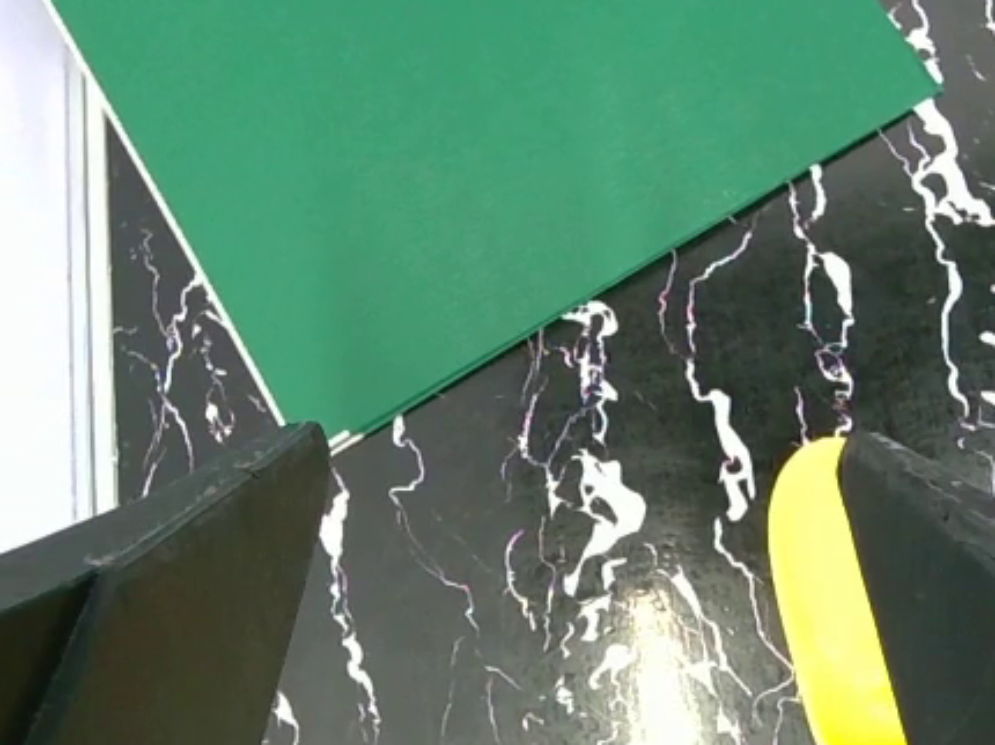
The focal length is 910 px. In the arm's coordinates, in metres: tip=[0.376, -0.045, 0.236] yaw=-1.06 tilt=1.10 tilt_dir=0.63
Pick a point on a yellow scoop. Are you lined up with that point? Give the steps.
Yellow scoop: pixel (848, 692)
Going straight down, the gripper lands at: (715, 499)
Offset right in the picture: about 0.047 m
Offset up in the picture: about -0.067 m
Picture right, in the arm's axes = (cos(yaw), sin(yaw)) = (cos(-1.06), sin(-1.06)) = (0.489, -0.872)
Picture up, in the arm's axes = (-sin(yaw), cos(yaw)) = (0.872, 0.489)
Move = offset right * picture right + offset up * picture up = 0.047 * (0.489, -0.872) + (-0.067) * (0.872, 0.489) = (-0.035, -0.074) m
Target = tip + move = (0.376, -0.045) + (-0.035, -0.074) = (0.341, -0.119) m
Distance to move = sqrt((-0.035)^2 + (-0.074)^2) = 0.082 m
Lined up (within 0.02 m)? 0.082 >= 0.02, so no
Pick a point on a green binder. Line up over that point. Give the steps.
Green binder: pixel (440, 45)
Going straight down, the gripper lands at: (715, 499)
Offset right in the picture: about -0.116 m
Offset up in the picture: about 0.196 m
Picture right, in the arm's axes = (cos(yaw), sin(yaw)) = (cos(-1.06), sin(-1.06)) = (0.489, -0.872)
Picture up, in the arm's axes = (-sin(yaw), cos(yaw)) = (0.872, 0.489)
Move = offset right * picture right + offset up * picture up = -0.116 * (0.489, -0.872) + 0.196 * (0.872, 0.489) = (0.114, 0.197) m
Target = tip + move = (0.376, -0.045) + (0.114, 0.197) = (0.490, 0.152) m
Distance to move = sqrt(0.114^2 + 0.197^2) = 0.228 m
Lined up to begin with (within 0.02 m)? 0.228 >= 0.02, so no
